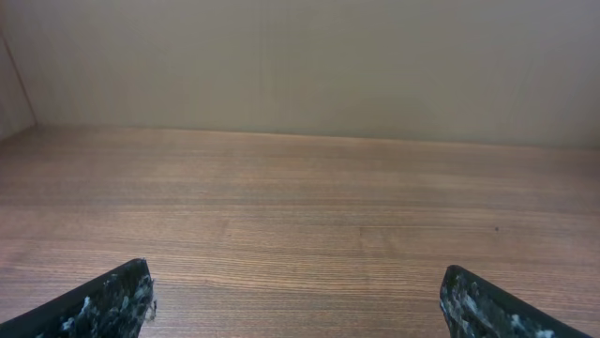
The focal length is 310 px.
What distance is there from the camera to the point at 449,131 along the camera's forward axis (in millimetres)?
633

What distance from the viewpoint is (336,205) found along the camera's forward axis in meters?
0.421

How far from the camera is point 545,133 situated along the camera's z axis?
0.631 metres

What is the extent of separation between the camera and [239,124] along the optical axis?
63.5 centimetres

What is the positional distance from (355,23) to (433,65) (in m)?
0.167

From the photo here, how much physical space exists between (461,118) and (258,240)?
1.636ft

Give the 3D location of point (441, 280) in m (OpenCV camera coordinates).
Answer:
(0.146, 0.115, 0.313)

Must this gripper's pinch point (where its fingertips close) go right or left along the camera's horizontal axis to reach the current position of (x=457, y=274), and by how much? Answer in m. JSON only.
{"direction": "right", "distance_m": 0.046}

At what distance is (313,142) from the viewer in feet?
1.968

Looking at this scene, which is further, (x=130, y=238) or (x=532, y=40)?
(x=532, y=40)

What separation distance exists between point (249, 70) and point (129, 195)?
0.310m

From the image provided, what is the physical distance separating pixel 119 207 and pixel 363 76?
463mm

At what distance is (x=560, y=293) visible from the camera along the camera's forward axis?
30.4 centimetres

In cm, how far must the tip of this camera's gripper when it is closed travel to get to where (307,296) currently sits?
21.5

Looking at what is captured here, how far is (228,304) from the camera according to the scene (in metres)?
0.280

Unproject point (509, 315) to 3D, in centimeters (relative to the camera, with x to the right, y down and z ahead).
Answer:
(4.6, 3.2, 6.6)

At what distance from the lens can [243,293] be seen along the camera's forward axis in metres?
0.290

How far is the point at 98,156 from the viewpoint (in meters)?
0.516

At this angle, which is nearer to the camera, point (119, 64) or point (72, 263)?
point (72, 263)

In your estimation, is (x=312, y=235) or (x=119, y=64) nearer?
(x=312, y=235)

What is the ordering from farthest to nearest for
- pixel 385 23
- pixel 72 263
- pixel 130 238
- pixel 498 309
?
pixel 385 23, pixel 130 238, pixel 72 263, pixel 498 309

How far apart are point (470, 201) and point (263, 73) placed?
0.417 meters

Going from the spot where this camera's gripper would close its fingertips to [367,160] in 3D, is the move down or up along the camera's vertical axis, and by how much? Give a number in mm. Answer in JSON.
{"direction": "up", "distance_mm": 51}

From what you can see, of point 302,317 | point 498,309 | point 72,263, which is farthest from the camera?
point 72,263

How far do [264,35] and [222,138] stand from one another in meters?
0.208

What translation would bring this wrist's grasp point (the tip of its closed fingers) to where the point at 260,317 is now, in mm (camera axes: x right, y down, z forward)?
(-35, 98, 174)

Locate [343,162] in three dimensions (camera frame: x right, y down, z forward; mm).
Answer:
(75, -12, 530)
